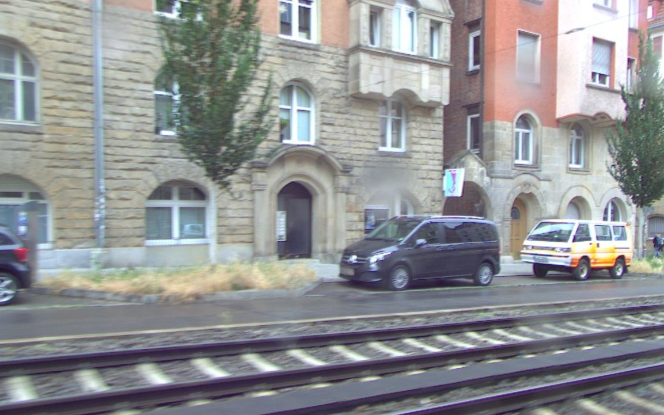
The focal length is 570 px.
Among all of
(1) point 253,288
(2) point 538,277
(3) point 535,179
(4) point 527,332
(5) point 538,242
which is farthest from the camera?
(3) point 535,179

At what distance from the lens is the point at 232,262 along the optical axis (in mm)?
12209

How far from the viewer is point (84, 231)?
14.5 m

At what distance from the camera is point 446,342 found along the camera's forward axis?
22.6ft

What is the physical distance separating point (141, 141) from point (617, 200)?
24.6 metres

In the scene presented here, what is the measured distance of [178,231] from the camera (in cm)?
1657

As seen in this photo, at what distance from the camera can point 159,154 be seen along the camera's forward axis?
51.7 feet

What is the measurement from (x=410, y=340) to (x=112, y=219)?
399 inches

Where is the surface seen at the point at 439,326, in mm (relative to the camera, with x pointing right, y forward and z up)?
(1640, 8874, -1775)

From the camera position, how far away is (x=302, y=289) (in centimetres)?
1284

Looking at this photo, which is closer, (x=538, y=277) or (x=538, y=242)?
(x=538, y=277)

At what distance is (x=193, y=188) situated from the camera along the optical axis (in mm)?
20334

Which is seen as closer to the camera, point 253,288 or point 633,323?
point 633,323

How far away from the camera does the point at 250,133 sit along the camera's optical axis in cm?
1386

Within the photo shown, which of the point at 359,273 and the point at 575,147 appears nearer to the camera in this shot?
the point at 359,273

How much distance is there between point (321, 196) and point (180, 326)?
12.3 meters

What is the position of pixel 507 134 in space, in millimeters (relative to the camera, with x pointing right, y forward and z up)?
(7281, 24813, 2902)

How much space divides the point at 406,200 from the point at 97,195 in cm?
1183

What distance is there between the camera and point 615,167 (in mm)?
24278

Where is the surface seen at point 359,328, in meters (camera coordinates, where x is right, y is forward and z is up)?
(0.37, 7.96, -1.64)

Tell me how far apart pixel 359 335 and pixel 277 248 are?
1101 cm

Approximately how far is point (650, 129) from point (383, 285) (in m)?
14.8

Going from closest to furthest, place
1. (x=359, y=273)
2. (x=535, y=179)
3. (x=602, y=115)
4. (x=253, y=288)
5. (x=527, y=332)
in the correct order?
(x=527, y=332) < (x=253, y=288) < (x=359, y=273) < (x=535, y=179) < (x=602, y=115)
